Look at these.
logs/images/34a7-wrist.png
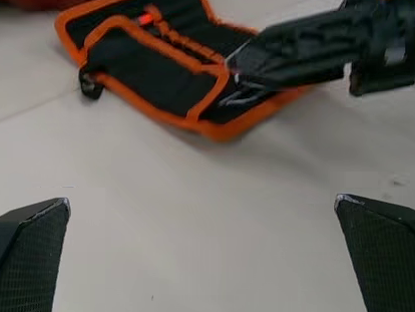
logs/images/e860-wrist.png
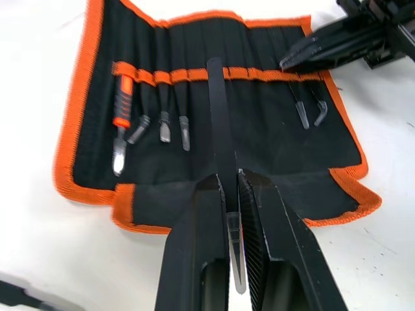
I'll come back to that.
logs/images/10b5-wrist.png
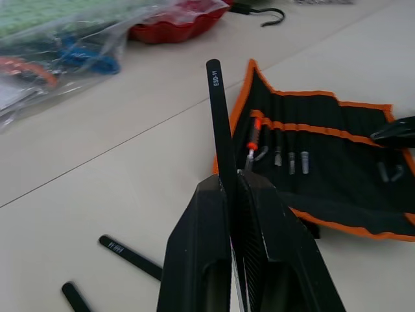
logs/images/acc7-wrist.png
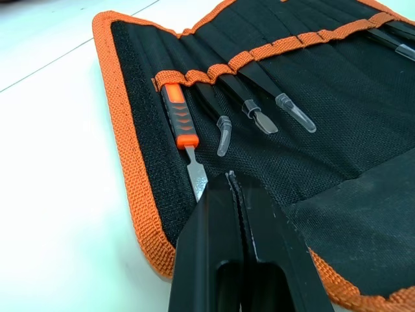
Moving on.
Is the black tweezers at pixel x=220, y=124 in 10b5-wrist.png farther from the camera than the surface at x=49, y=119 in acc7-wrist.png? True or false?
False
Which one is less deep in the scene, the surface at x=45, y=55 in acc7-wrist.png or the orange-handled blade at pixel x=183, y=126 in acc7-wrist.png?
The orange-handled blade at pixel x=183, y=126 in acc7-wrist.png
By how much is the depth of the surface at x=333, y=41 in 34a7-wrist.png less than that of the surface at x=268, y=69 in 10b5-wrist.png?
5.8 inches
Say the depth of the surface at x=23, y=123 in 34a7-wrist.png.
~11.9 inches
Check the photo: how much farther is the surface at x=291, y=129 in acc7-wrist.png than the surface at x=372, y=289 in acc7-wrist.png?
~1.6 inches
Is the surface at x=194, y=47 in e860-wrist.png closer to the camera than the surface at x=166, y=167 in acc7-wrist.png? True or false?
False
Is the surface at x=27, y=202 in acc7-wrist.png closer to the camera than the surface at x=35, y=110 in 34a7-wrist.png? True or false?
True
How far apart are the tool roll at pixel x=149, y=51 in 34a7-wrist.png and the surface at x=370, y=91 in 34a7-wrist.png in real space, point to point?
~7.5 inches
